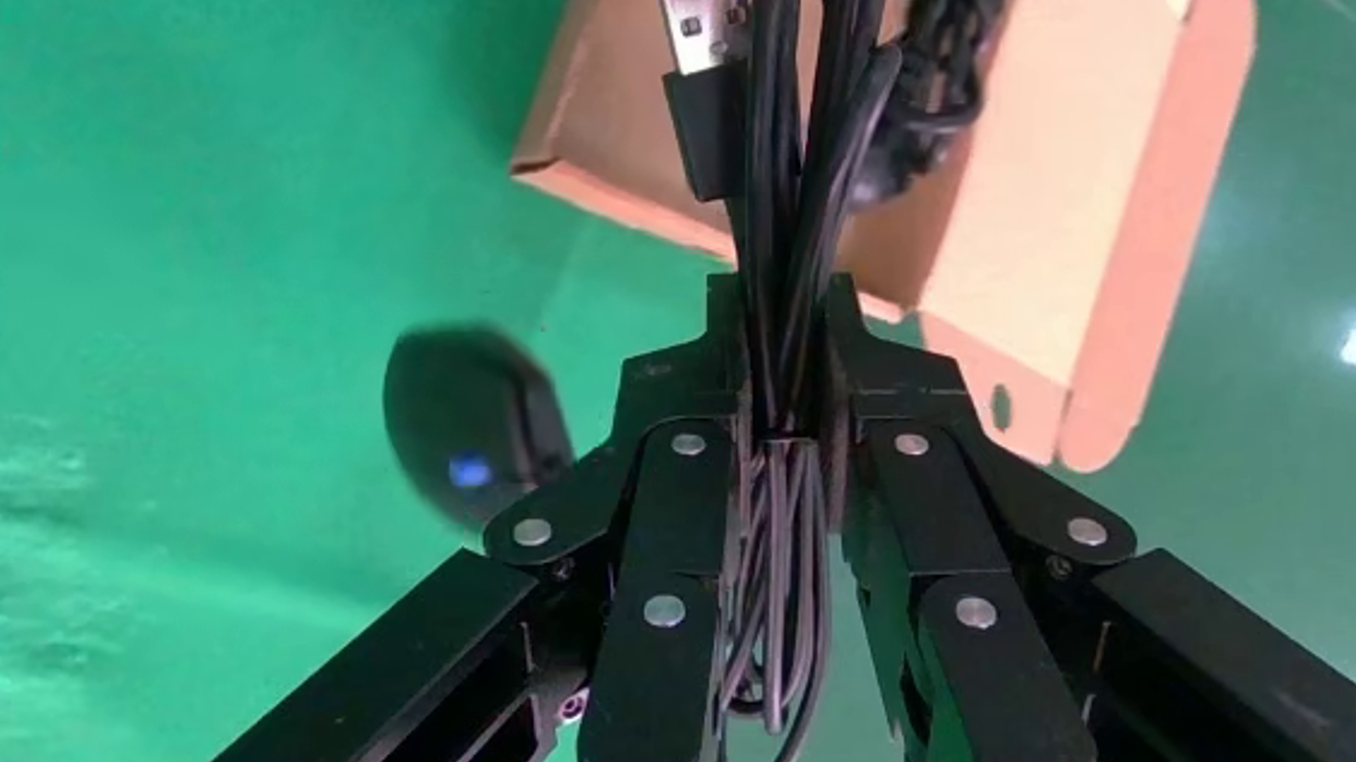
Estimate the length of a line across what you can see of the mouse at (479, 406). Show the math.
True size ≈ 6.6 cm
Edge pixels: (398, 461), (539, 367)
Size in pixels = √((539 − 398)² + (461 − 367)²) = 169 px
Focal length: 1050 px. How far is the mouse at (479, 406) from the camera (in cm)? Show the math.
Depth = focal length × true size / size in pixels = 1050 × 6.6 / 169 = 41.0 cm
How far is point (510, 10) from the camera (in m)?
0.42
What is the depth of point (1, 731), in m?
0.36
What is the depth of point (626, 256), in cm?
45.2
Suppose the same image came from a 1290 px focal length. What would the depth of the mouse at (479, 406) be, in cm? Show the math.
Depth = focal length × true size / size in pixels = 1290 × 6.6 / 169 = 50.4 cm
